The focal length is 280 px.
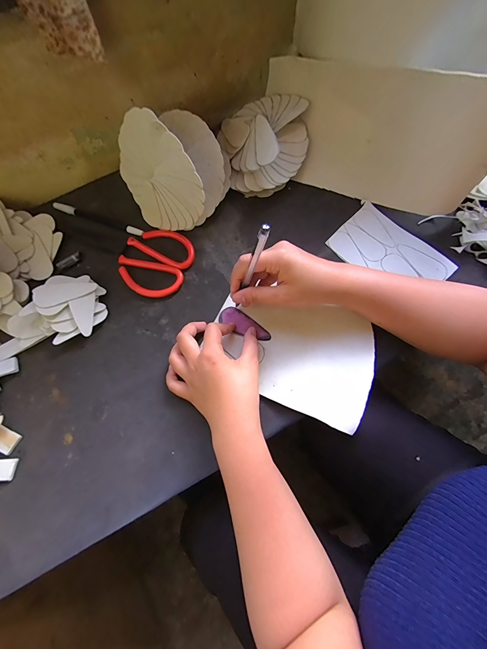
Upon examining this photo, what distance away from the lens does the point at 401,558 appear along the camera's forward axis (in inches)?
9.79

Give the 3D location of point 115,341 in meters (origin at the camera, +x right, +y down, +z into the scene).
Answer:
(-0.162, 0.021, 0.358)

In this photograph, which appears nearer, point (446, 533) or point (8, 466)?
point (446, 533)

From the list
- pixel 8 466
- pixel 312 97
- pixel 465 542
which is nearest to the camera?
pixel 465 542

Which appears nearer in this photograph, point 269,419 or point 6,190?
point 269,419

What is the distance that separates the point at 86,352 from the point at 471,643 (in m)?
0.413

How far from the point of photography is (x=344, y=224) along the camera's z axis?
40.3 cm

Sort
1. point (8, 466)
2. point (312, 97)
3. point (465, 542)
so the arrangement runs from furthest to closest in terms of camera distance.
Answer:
point (312, 97) > point (8, 466) > point (465, 542)

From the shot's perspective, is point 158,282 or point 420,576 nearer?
point 420,576

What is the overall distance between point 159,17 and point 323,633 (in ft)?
2.074

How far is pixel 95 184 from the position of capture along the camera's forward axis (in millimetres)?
443

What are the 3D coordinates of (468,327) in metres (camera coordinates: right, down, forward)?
(0.236, 0.003, 0.297)

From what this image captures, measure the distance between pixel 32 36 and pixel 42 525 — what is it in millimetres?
496

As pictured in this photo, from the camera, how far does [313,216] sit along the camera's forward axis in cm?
40.4

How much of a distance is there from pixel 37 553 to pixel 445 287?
1.636 feet

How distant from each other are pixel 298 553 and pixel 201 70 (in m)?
0.586

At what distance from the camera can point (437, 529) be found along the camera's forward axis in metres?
0.248

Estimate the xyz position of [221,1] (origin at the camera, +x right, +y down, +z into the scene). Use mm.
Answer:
(-26, -390, 341)

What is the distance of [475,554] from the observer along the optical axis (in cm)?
21.3

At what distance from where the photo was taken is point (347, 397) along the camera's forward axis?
32.1cm

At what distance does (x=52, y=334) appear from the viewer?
1.172 feet

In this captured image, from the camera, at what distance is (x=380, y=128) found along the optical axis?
0.368 m

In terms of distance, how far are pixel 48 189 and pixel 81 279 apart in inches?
6.73
